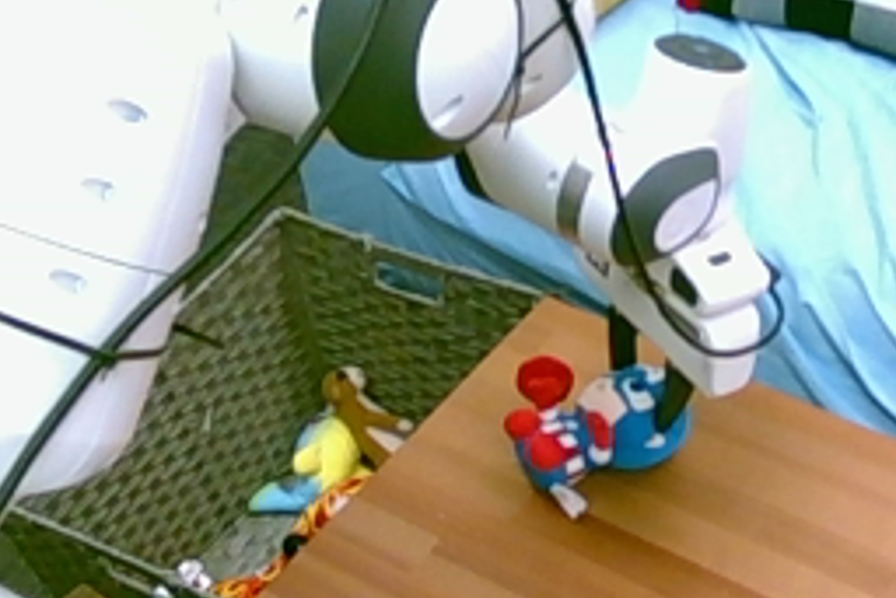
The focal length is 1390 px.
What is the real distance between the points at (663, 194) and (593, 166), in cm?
5.0
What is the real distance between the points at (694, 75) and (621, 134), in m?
0.07
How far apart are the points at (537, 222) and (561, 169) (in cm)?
4.9
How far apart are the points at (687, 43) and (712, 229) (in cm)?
14.2
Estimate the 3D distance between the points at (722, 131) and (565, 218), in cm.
12.9
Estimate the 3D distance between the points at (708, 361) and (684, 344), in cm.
3.4
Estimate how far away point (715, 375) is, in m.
1.06
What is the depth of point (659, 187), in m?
0.91
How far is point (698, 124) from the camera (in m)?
0.94
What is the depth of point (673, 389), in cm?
114.3
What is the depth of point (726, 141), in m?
0.97
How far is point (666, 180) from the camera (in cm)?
91.5
